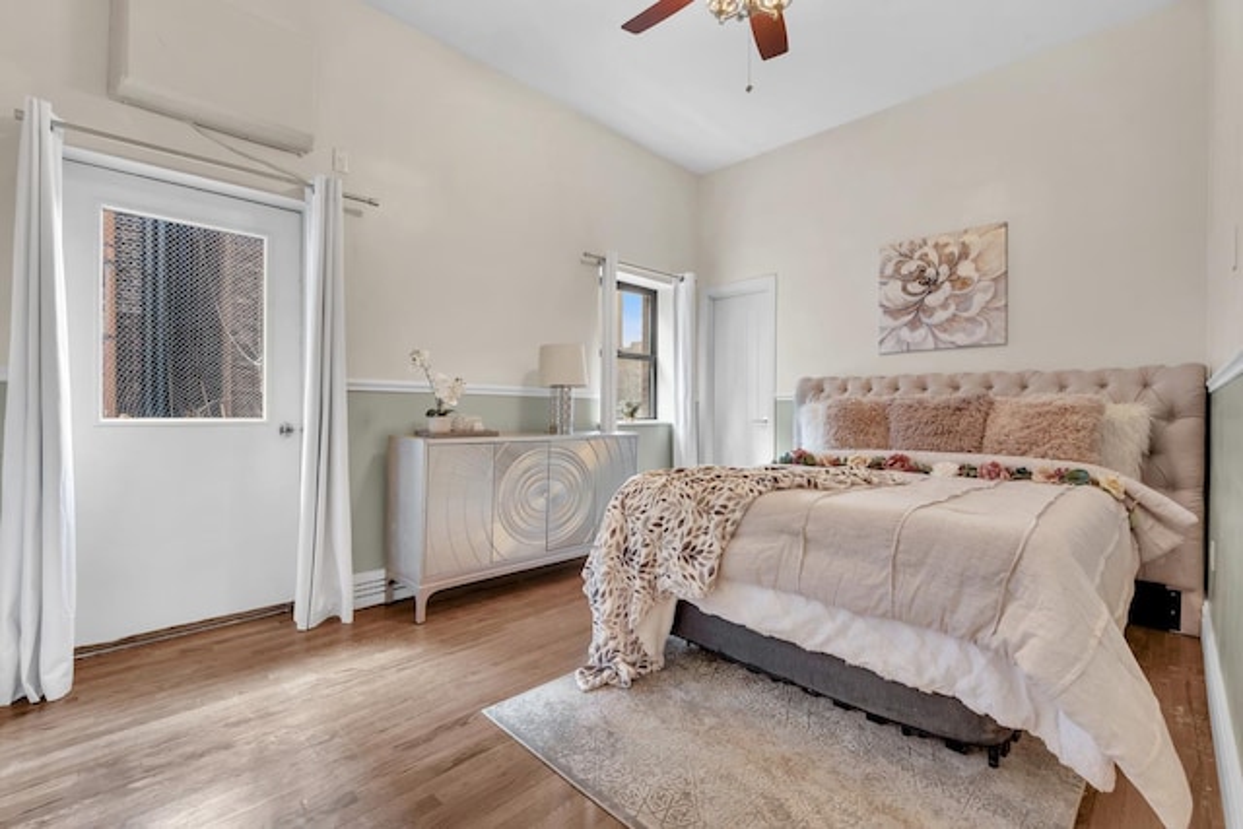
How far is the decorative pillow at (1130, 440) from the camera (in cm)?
279.5
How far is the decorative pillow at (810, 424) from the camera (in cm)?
390.2
